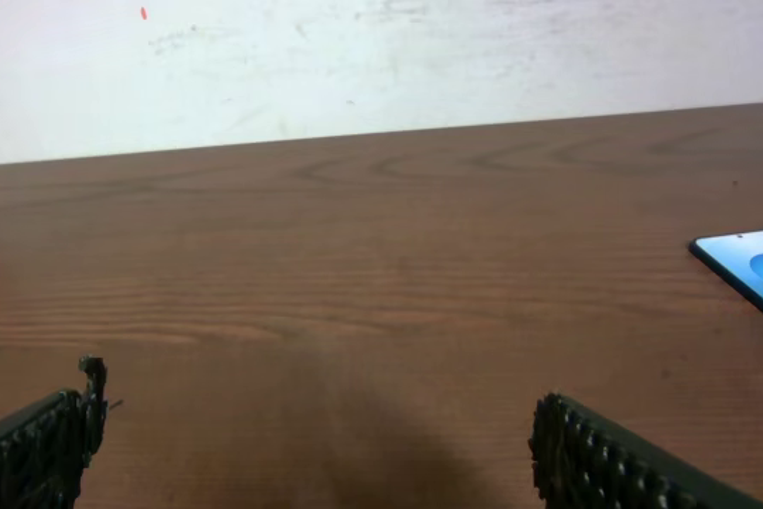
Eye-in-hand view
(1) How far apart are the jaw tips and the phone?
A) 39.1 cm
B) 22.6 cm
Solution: A
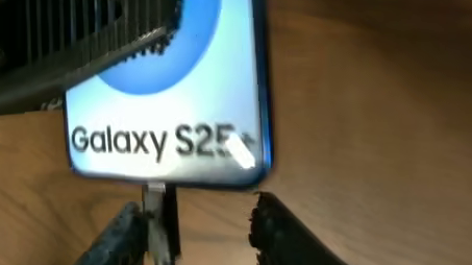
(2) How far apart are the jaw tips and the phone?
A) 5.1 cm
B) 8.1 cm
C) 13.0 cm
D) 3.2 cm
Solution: D
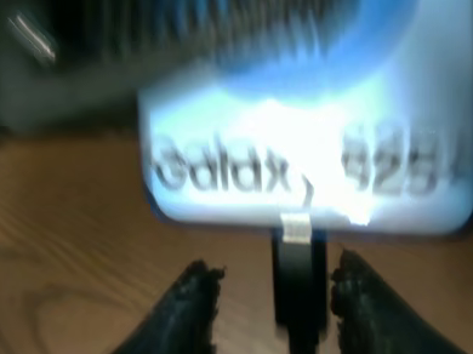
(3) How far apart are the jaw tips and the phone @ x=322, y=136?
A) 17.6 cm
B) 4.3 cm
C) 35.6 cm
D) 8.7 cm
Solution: B
